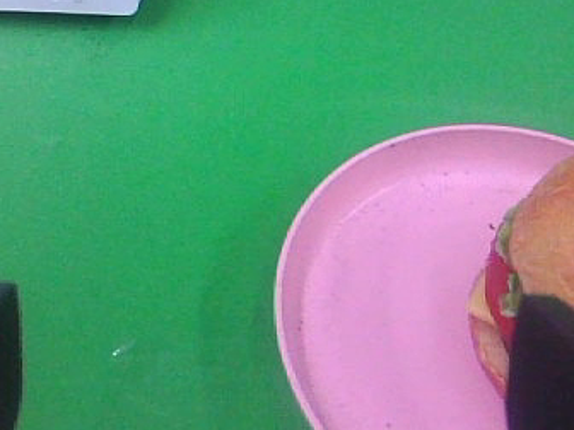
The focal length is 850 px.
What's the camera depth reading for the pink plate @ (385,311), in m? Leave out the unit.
0.406

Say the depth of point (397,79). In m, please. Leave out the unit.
0.502

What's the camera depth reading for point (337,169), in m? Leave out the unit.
0.462

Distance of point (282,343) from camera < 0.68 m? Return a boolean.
true

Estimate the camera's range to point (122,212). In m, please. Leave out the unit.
0.446

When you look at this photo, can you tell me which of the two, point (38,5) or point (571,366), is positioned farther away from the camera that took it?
point (38,5)

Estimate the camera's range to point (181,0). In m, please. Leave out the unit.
0.544

